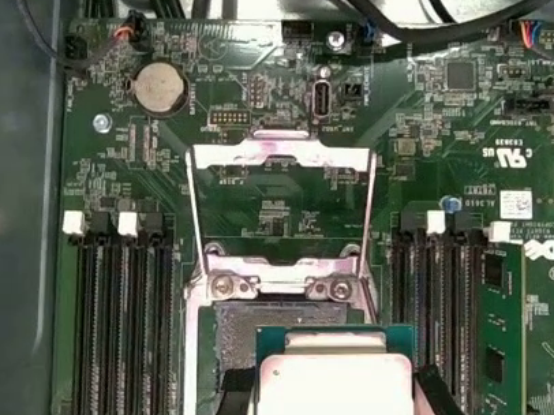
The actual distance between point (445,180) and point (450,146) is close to 0.6 inches.
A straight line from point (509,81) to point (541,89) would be 0.5 inches long.
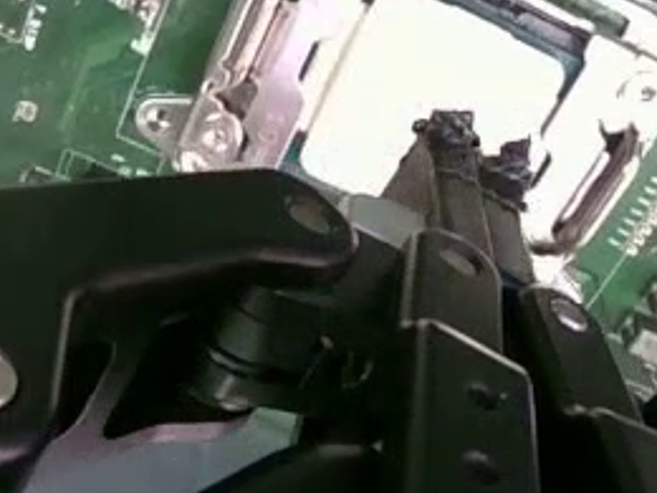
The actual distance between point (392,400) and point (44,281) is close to 1.3 inches.
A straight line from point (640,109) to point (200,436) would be 4.7 inches long.
